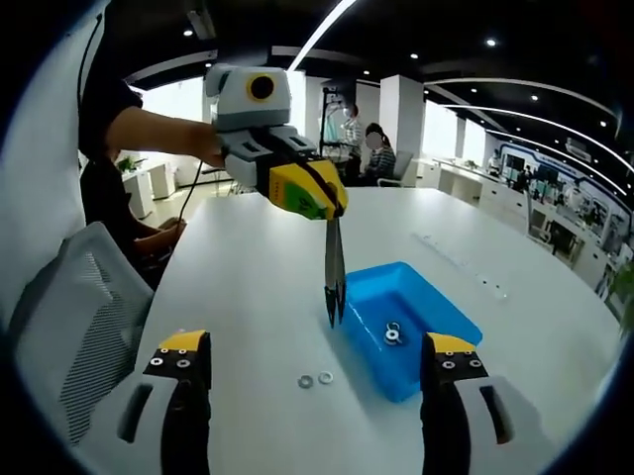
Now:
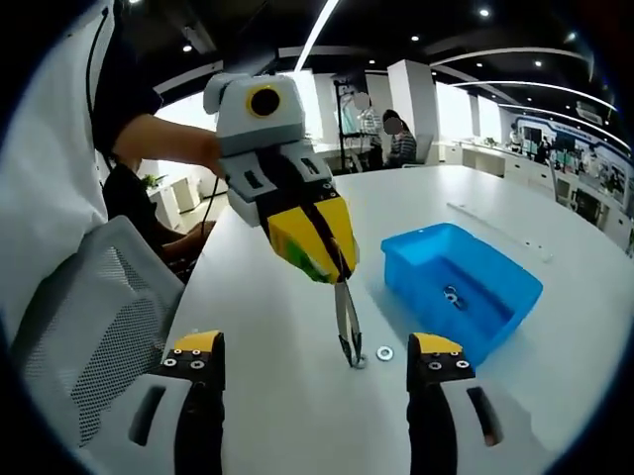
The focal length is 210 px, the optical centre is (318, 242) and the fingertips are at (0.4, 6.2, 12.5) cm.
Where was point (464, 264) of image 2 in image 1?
[412, 301]
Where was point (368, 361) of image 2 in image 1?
[313, 383]
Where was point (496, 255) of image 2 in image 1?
[441, 299]
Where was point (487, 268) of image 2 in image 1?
[432, 310]
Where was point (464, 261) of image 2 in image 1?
[413, 299]
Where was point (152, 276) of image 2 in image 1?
[124, 281]
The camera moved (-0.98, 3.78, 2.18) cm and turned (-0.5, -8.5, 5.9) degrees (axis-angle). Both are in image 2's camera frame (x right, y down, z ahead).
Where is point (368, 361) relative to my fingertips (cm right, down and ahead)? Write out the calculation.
In image 1: (313, 383)
Lens distortion: too large to triangulate
Estimated depth ≈ 15.4 cm
Right of the camera ≈ 4.3 cm
Down from the camera ≈ 10.2 cm
From the fingertips = (right, down, depth) - fingertips = (4.3, 10.2, 15.4) - (0.4, 6.2, 12.5) = (3.9, 4.0, 2.9) cm
Would closing now pinch that exact spot? no
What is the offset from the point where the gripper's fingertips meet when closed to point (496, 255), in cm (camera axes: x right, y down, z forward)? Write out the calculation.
In image 1: (441, 299)
Lens distortion: too large to triangulate
Estimated depth ≈ 17.2 cm
Right of the camera ≈ 20.2 cm
Down from the camera ≈ 1.5 cm
From the fingertips = (right, down, depth) - fingertips = (20.2, 1.5, 17.2) - (0.4, 6.2, 12.5) = (19.8, -4.7, 4.7) cm
Would closing now pinch that exact spot? no
